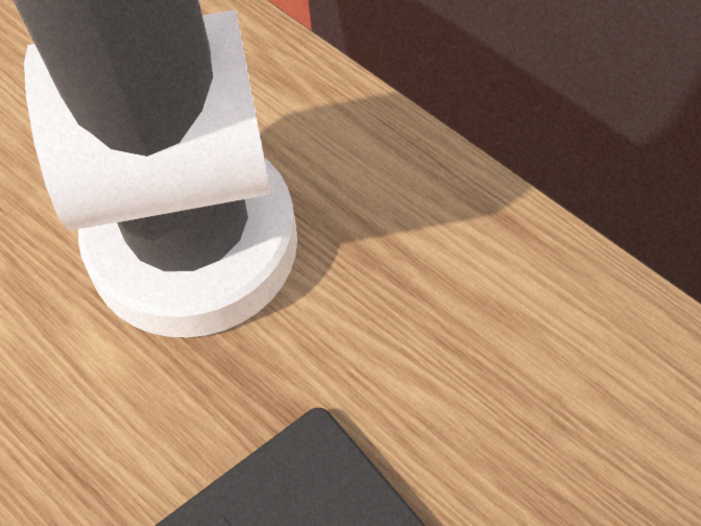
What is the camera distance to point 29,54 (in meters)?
0.58

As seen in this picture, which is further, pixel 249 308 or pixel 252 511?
pixel 249 308

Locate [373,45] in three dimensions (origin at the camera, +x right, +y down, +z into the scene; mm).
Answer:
(26, -241, 1259)

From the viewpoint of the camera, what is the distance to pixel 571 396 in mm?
662

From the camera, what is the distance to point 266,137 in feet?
2.52

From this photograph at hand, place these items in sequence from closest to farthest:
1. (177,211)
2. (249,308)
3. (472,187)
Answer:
(177,211) → (249,308) → (472,187)

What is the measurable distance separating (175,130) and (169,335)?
172mm

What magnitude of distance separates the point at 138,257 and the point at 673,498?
33.7 centimetres

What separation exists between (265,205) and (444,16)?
1.614ft

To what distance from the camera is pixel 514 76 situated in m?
1.10

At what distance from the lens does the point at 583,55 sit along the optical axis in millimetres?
1004

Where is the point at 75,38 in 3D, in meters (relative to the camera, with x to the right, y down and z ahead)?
(-0.114, -0.094, 0.476)

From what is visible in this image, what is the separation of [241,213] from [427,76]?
590 mm

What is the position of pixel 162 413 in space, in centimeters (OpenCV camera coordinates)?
(-11.0, 8.8, 66.9)

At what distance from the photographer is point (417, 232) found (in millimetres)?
724

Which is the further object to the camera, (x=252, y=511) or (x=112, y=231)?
(x=112, y=231)

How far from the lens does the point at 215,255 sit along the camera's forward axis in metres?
0.67

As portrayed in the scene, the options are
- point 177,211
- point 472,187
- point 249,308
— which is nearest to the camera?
point 177,211

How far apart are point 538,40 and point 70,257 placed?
1.666ft

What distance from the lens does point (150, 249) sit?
2.163 ft

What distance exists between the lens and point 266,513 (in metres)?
0.62

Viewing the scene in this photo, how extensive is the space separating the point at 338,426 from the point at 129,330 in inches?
5.79
